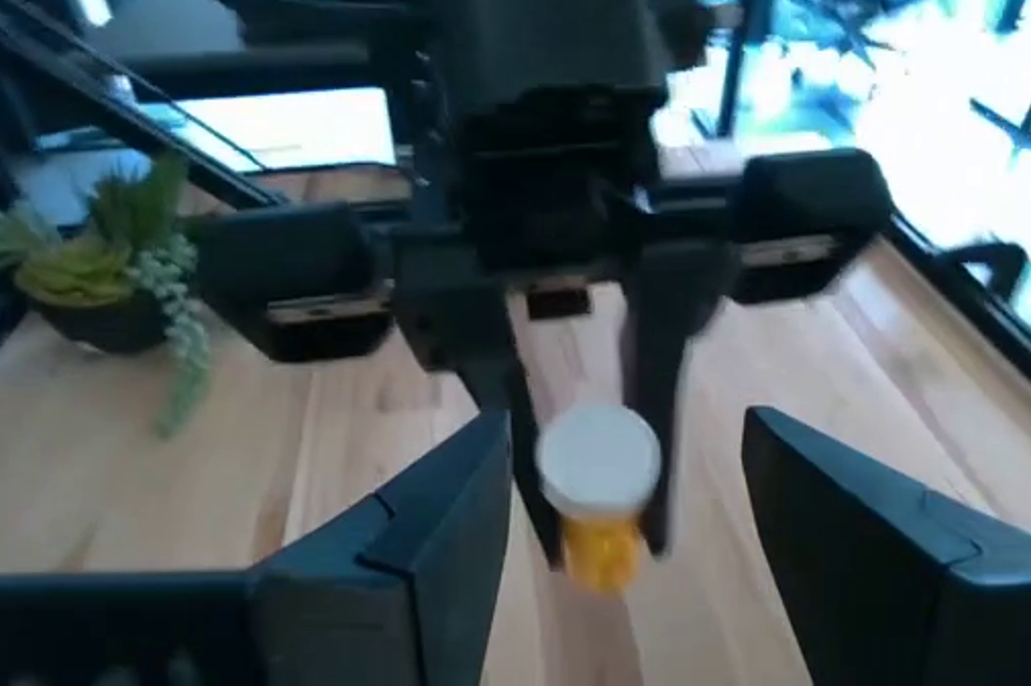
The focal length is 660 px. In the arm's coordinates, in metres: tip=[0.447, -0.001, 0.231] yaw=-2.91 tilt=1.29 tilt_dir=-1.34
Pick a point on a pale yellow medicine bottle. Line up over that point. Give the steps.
Pale yellow medicine bottle: pixel (595, 450)
Where the gripper would land: (631, 519)
Gap right in the picture: about -0.007 m
Gap up in the picture: about 0.015 m
Picture right, in the arm's axes = (cos(yaw), sin(yaw)) = (cos(-2.91), sin(-2.91)) = (-0.973, -0.230)
Picture up, in the arm's axes = (-sin(yaw), cos(yaw)) = (0.230, -0.973)
Move = gap right * picture right + gap up * picture up = -0.007 * (-0.973, -0.230) + 0.015 * (0.230, -0.973) = (0.010, -0.013) m
Goal = tip + move = (0.447, -0.001) + (0.010, -0.013) = (0.457, -0.014) m
Distance to move = sqrt(0.010^2 + (-0.013)^2) = 0.016 m
Lined up already (within 0.02 m)? 0.016 < 0.02, so yes
